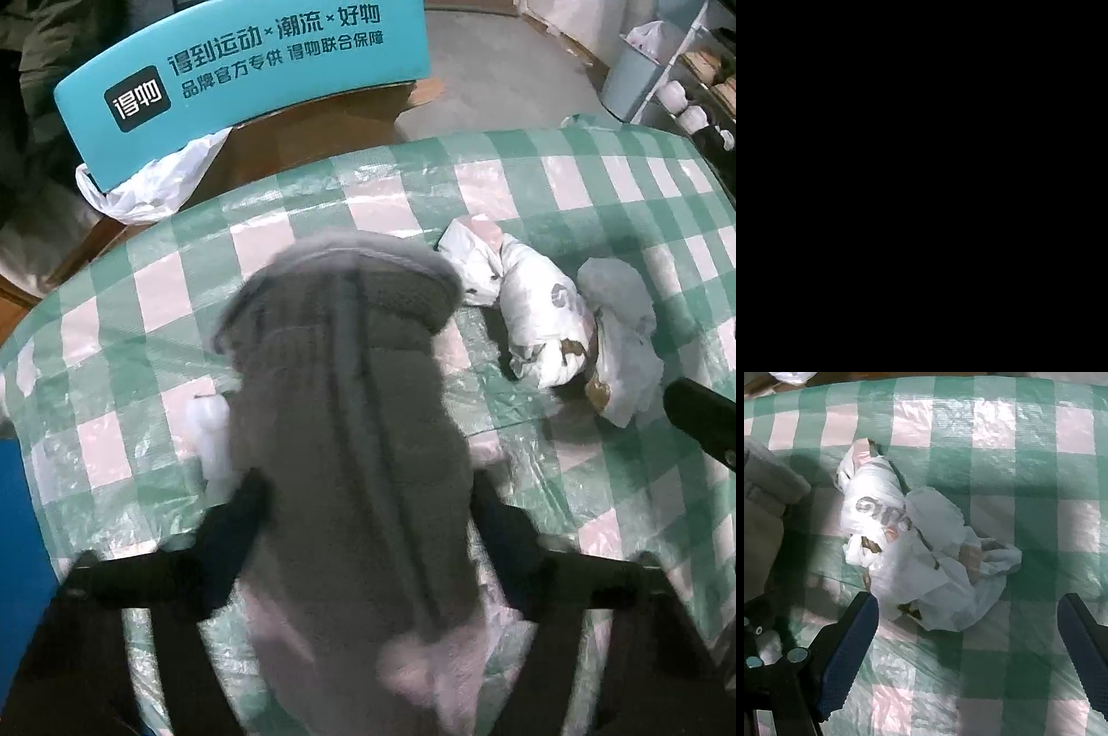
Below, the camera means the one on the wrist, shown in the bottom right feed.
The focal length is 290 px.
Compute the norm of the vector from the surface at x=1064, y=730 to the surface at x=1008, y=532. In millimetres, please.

145 millimetres

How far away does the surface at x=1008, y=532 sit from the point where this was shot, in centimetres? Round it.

18 centimetres

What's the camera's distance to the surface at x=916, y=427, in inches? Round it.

8 inches

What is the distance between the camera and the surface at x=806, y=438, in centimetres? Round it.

21 centimetres

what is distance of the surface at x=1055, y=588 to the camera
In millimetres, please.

173 millimetres

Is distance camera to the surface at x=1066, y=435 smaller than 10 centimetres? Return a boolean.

False

